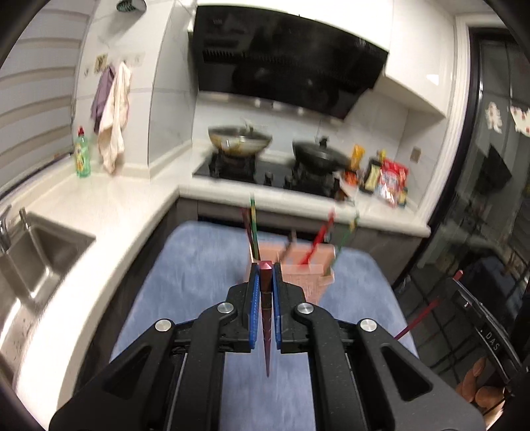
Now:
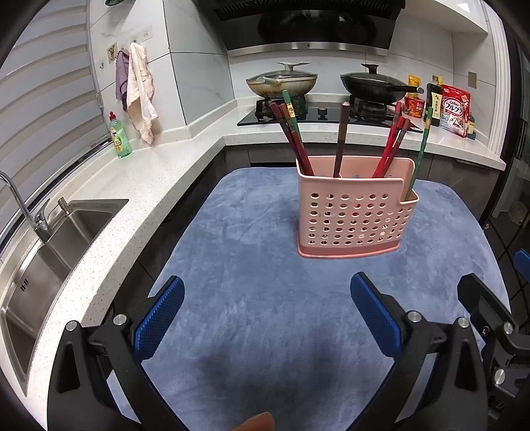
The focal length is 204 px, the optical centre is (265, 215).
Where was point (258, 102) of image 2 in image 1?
[214, 154]
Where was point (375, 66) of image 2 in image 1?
[326, 140]
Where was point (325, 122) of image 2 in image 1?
[269, 187]
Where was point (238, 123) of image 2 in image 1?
[193, 173]
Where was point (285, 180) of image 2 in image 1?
[230, 243]
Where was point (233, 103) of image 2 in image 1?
[189, 144]
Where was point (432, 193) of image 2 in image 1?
[351, 262]
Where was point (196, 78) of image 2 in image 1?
[165, 118]
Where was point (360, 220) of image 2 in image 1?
hidden
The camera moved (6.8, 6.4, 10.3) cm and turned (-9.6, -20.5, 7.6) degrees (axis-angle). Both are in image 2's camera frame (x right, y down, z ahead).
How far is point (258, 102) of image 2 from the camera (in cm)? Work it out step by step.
Same point in image 1: (214, 154)
Lens distortion: too large to triangulate
Depth ≈ 79.1 cm
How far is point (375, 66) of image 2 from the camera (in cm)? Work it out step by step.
Same point in image 1: (326, 140)
Lens distortion: too large to triangulate
Depth ≈ 59.7 cm
